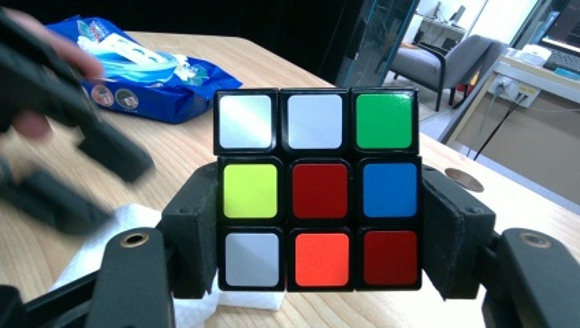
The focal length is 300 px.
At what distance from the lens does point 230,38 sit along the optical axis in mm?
656

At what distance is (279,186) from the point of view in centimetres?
8.3

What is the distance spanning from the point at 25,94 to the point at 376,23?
1.81 meters

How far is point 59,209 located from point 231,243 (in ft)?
0.27

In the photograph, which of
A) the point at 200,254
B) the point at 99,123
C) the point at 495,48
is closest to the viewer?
the point at 200,254

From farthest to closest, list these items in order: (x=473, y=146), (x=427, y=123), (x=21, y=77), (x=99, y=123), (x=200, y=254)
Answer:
(x=427, y=123)
(x=473, y=146)
(x=99, y=123)
(x=21, y=77)
(x=200, y=254)

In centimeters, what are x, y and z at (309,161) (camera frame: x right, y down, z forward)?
(0.6, 0.0, 8.3)

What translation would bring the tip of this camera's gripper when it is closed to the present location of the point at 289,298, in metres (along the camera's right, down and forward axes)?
(-0.009, 0.075, 0.066)

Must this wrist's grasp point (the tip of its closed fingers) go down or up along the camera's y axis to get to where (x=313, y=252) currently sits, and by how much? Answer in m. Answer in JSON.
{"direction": "down", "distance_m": 0.018}

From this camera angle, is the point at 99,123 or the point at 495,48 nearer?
the point at 99,123

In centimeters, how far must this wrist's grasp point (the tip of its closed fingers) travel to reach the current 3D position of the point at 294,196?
3.0

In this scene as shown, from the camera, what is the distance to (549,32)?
4.765 ft

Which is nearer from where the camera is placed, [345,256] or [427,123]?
[345,256]

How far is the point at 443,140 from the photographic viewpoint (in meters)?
1.57

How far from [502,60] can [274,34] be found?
1.05 metres

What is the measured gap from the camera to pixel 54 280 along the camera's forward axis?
0.15m

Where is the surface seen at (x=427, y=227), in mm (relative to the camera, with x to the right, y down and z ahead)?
(38, 17, 81)

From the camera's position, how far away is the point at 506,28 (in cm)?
368.6

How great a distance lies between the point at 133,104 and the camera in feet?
0.93

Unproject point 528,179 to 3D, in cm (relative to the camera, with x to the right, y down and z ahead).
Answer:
(107.0, 7.2, 131.6)

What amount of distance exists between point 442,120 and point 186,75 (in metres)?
2.94

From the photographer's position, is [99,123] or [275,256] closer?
[275,256]

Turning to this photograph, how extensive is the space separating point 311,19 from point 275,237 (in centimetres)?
150.1

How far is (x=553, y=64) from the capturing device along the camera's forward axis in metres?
1.33

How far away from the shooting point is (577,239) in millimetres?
327

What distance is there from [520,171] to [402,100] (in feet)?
5.27

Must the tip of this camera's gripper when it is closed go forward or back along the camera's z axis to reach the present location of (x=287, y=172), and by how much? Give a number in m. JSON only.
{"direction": "back", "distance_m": 0.029}
